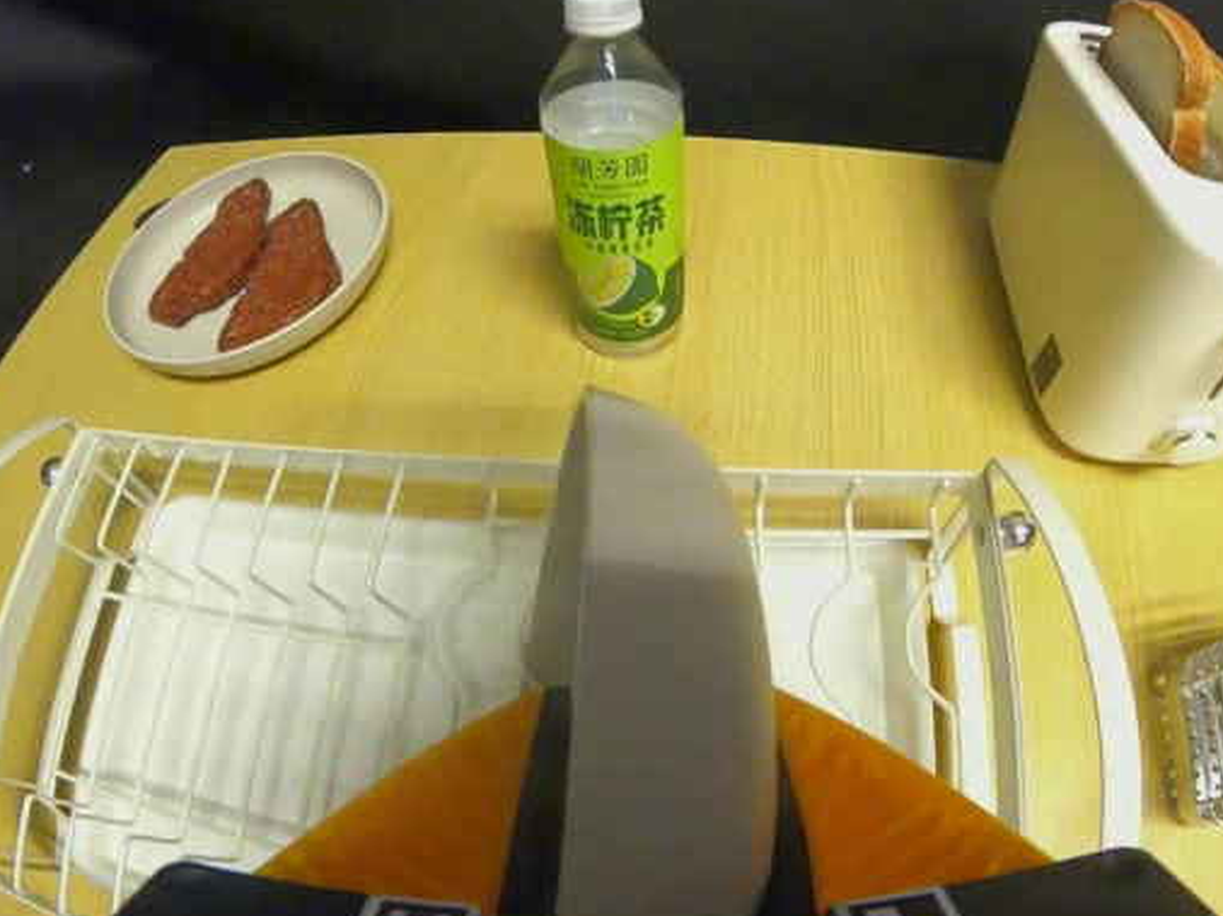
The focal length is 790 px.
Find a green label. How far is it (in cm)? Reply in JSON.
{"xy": [619, 192], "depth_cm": 31.9}
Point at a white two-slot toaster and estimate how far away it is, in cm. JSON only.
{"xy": [1187, 276], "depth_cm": 25.0}
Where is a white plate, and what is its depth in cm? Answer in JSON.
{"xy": [308, 175], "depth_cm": 50.3}
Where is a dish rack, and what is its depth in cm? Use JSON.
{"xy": [264, 603], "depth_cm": 31.2}
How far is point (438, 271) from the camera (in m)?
0.460
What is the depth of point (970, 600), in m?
0.315
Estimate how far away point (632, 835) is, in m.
0.084
